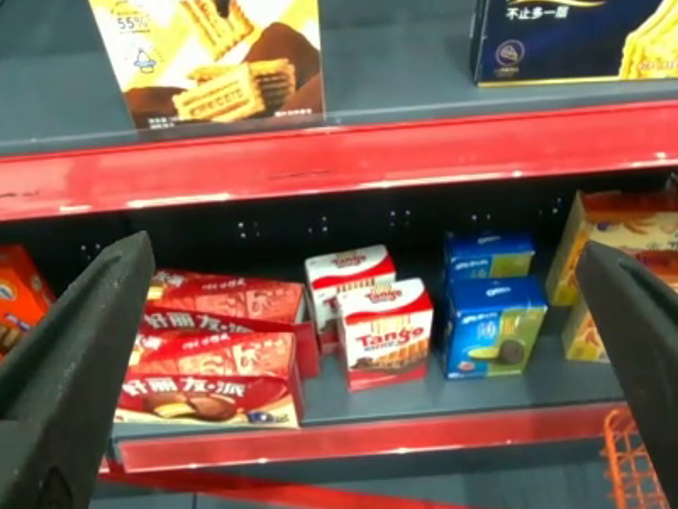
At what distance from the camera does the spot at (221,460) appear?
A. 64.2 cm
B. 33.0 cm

A

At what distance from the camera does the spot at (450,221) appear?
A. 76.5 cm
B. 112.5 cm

A

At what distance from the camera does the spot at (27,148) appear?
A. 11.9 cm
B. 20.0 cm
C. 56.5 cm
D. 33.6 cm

D

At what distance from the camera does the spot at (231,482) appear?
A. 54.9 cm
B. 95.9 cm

B

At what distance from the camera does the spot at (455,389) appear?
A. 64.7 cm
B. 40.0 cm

A

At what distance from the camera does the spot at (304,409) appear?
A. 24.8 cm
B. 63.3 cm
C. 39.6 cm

B

